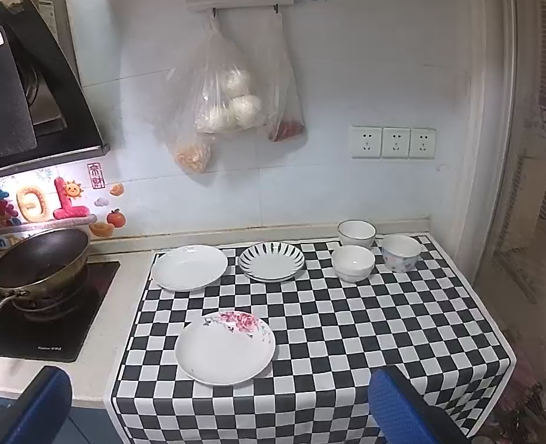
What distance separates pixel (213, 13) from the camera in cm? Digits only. 67.5
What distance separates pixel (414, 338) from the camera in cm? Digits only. 66.1
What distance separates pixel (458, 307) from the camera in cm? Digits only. 73.0
